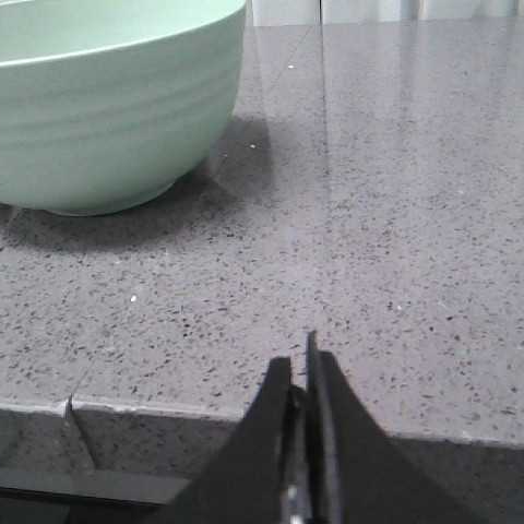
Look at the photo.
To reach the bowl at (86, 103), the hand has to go left.
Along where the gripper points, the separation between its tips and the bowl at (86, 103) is 13.1cm.
